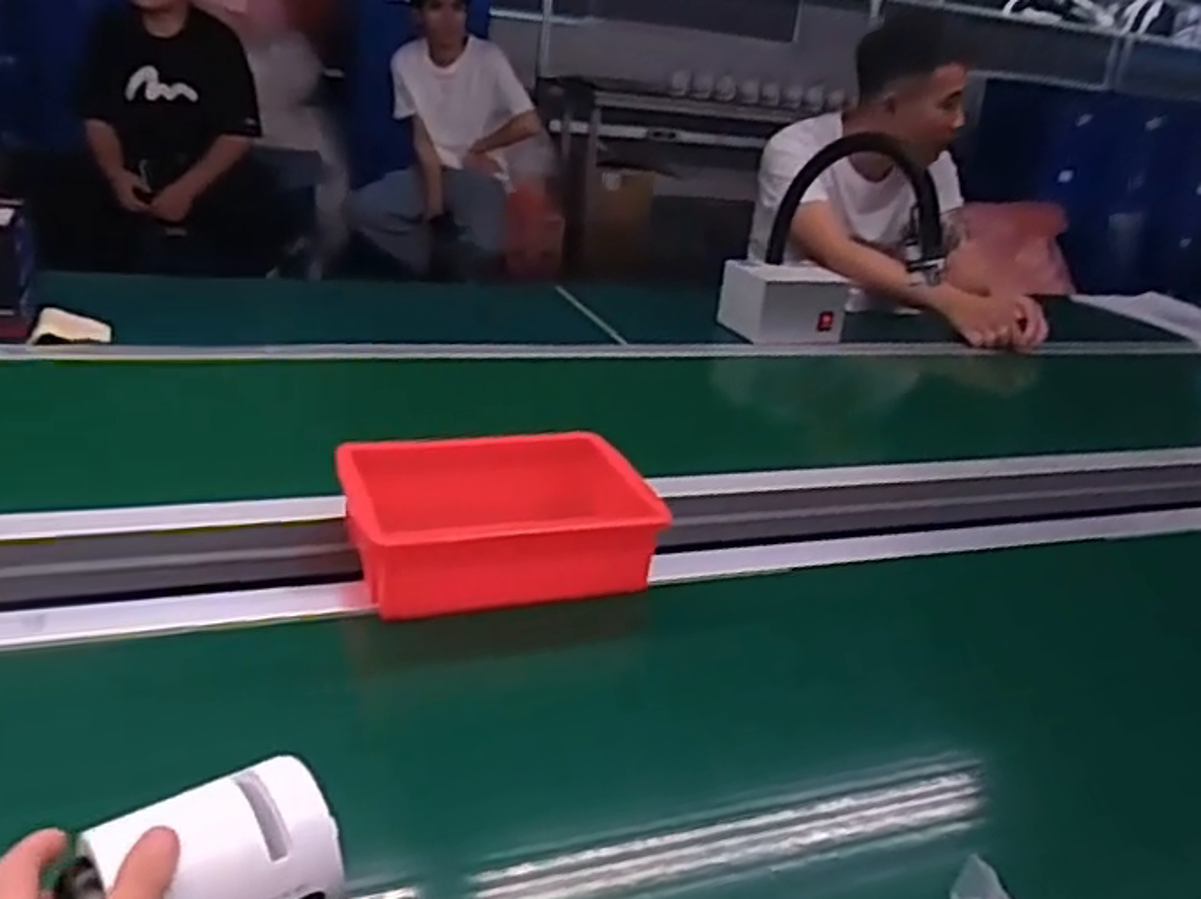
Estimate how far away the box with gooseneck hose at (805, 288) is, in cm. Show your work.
Edge pixels: (726, 263), (944, 261)
Real span ≈ 32.6 cm
Span in the image = √((944 − 726)² + (263 − 261)²) = 218 px
Focal length ≈ 990 px
Distance from the camera = focal length × real span ÷ span in the image = 990 × 32.6 ÷ 218 = 148.0 cm
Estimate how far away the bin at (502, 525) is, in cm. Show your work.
Edge pixels: (349, 533), (665, 503)
Real span ≈ 26.3 cm
Span in the image = √((665 − 349)² + (533 − 503)²) = 317 px
Distance from the camera = focal length × real span ÷ span in the image = 990 × 26.3 ÷ 317 = 82.1 cm
